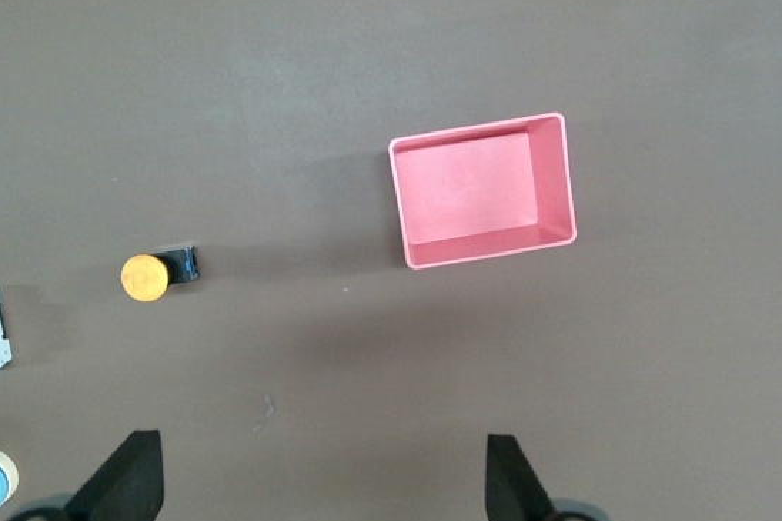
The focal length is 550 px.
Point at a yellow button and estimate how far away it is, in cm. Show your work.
Position in the image: (144, 274)
Edge pixels: (122, 278), (169, 278)
Apparent size = 169 - 122 = 47 px
Real size: about 3.8 cm
Distance from the camera = focal length * real size / apparent size = 550 * 3.8 / 47 = 44.5 cm
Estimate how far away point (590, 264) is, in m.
0.53
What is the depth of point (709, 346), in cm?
54.6
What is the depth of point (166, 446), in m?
0.55
